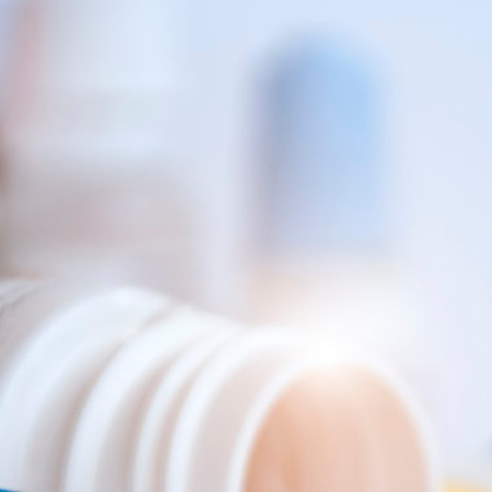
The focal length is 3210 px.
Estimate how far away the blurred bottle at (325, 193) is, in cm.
59.5
